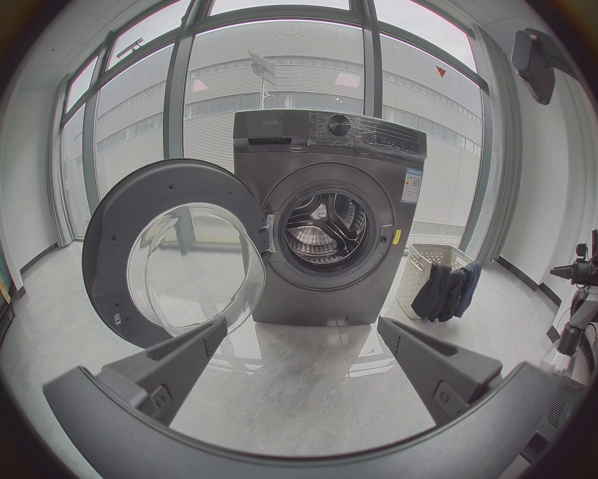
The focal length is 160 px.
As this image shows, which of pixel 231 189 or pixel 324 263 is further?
pixel 324 263

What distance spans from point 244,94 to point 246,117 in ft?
2.96

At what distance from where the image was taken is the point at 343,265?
0.58 m

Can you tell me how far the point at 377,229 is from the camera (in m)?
0.50

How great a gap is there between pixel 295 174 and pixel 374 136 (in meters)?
0.25

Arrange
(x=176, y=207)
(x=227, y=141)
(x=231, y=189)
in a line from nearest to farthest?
(x=176, y=207)
(x=231, y=189)
(x=227, y=141)

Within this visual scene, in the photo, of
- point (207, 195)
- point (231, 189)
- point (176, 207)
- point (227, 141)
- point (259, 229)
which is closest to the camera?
point (176, 207)

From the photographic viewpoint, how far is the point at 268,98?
0.90m

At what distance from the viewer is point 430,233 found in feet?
4.49

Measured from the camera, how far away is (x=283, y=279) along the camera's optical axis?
581mm

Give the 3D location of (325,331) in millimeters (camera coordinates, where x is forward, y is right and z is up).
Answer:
(678, 122, -425)

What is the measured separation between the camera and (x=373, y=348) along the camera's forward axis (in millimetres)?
584

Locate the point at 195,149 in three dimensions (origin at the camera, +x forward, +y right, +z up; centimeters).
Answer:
(103.1, -80.4, 70.1)

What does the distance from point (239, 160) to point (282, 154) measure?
12.5 centimetres

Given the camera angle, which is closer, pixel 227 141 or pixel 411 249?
pixel 411 249

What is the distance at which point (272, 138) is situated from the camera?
15.30 inches

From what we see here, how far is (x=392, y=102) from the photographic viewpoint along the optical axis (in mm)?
894

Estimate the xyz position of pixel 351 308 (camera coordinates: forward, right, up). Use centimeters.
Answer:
(63.9, 22.8, -29.6)

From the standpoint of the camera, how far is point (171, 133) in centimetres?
86.9

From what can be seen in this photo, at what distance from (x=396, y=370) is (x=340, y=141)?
841 mm

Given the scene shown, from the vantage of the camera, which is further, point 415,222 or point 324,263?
point 415,222

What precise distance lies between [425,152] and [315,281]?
0.57 m

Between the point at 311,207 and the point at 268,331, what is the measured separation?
22.55 inches
